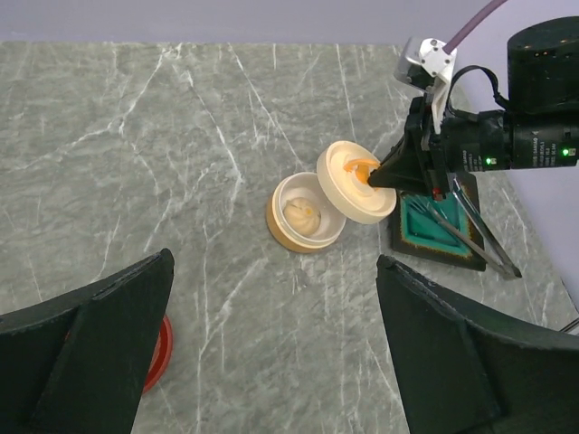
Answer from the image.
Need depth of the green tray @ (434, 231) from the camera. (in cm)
The green tray @ (434, 231) sits about 64.6 centimeters away.

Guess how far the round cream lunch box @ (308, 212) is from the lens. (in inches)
About 20.4 inches.

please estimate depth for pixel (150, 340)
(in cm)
Looks like 12.7 centimeters.

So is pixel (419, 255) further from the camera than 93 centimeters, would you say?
No

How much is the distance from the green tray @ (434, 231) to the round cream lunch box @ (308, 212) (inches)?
About 10.7 inches, straight-line.

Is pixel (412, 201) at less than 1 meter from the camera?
Yes

